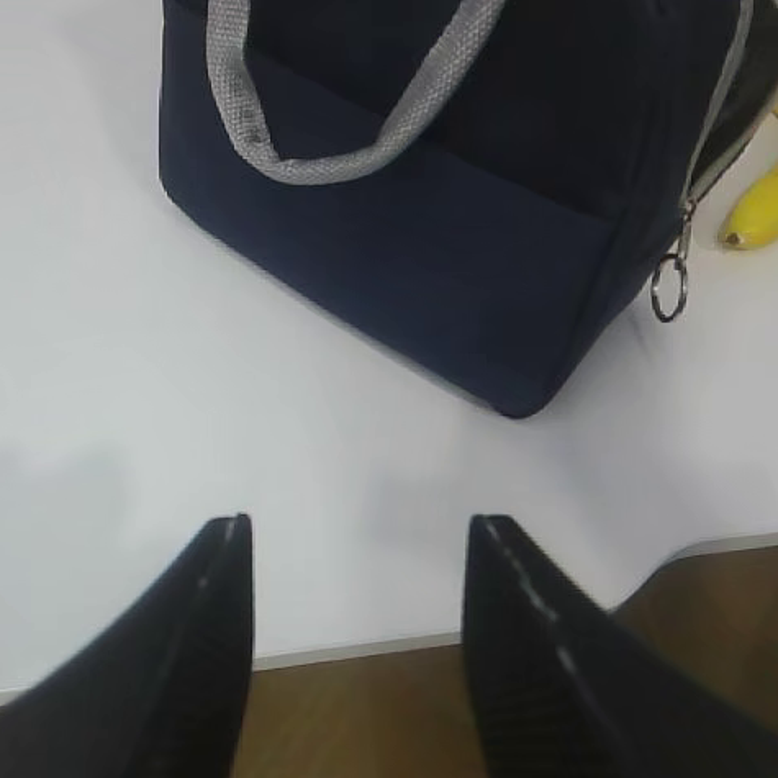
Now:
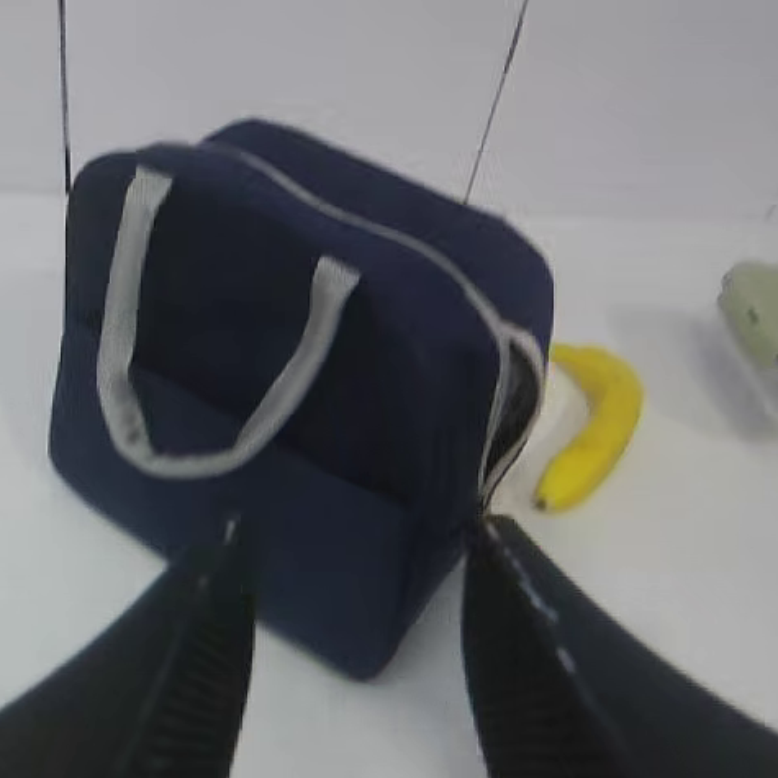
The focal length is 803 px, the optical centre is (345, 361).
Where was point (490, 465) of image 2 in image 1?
[697, 173]
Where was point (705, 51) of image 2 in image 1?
out of view
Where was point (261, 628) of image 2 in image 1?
[399, 364]
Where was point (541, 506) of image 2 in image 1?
[732, 241]
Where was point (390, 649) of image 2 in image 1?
[549, 389]
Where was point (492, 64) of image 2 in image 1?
out of view
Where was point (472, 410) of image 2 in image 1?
[701, 79]
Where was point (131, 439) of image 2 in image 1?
[251, 140]
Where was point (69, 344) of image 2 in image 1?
[173, 25]
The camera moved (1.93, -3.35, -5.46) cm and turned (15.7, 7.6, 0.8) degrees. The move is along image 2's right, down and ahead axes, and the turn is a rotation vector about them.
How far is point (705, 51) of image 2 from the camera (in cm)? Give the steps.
In image 1: out of view, so can't triangulate
Estimated depth ≈ 79.1 cm
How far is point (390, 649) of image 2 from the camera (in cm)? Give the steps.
In image 1: (549, 389)
Lens distortion: small
Corrected for the turn = (549, 389) rotated by (-15.7, -7.6, -0.8) degrees = (447, 612)
Shift in x = 447 - 390 = 57 px
Pixels from centre = 447 - 345 = 102 px
Depth = (focal length * move right - pixels from centre * move ahead) / shift = (803 * 1.93 - 102 * (-5.46)) / 57 = (1549.79 - (-556.92)) / 57 = 2106.71 / 57 = 37.0 cm
